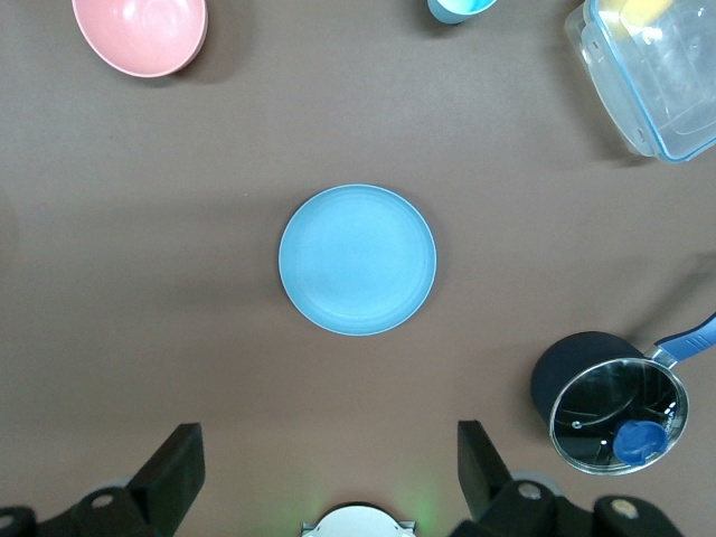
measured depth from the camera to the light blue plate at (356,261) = 58 cm
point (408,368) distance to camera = 62 cm
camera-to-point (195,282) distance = 59 cm
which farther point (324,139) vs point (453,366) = point (453,366)
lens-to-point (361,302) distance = 59 cm
